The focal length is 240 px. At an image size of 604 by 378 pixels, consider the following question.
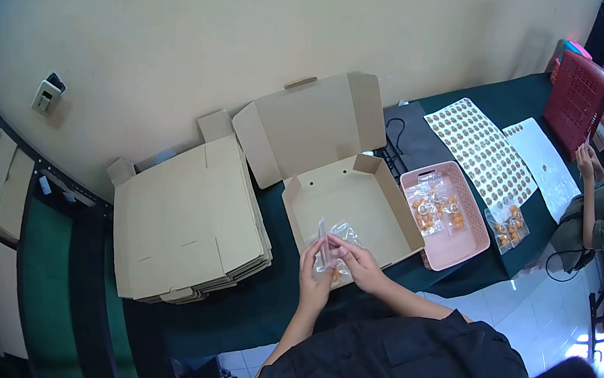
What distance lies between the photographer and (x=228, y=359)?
1.203 meters

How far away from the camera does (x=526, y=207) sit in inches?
23.53

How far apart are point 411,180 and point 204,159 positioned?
2.100ft

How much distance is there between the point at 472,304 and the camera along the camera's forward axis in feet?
3.611

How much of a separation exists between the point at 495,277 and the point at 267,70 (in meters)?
1.025

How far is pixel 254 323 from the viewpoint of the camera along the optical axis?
657 millimetres

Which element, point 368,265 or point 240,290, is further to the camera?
point 240,290

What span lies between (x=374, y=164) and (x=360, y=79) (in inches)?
11.17

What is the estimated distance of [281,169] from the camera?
80.8 cm

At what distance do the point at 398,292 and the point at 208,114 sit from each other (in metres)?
0.666

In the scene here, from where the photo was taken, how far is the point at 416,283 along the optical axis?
66.0cm

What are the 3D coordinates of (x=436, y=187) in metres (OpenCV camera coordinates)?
(0.453, -0.001, 0.714)

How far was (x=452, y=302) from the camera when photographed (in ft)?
3.843

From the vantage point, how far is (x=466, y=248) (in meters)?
0.635

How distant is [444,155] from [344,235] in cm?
45.8

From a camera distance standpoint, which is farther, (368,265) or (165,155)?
(165,155)

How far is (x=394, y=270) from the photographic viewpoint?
2.114 ft

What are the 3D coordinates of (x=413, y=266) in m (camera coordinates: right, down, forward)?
(0.334, 0.239, 0.641)

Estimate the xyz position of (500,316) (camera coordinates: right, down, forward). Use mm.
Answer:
(1299, 887, 991)

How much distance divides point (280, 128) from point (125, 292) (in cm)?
68.5
